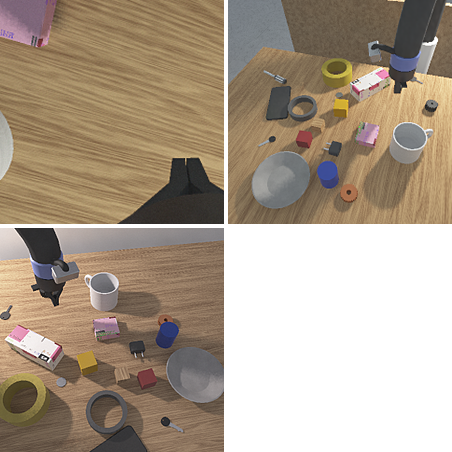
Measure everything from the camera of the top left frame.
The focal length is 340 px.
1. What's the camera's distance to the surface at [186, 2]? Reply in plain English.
Seen from the camera, the surface at [186, 2] lies at a depth of 21.6 cm.
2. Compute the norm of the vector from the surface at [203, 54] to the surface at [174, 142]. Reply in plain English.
A straight line from the surface at [203, 54] to the surface at [174, 142] would be 6.6 cm long.
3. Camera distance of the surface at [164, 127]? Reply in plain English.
The camera is separated from the surface at [164, 127] by 24.1 cm.
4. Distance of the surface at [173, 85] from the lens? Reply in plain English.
The surface at [173, 85] lies at roughly 23.2 cm from the camera.
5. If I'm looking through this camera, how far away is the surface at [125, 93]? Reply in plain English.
In camera coordinates, the surface at [125, 93] has a depth of 23.7 cm.
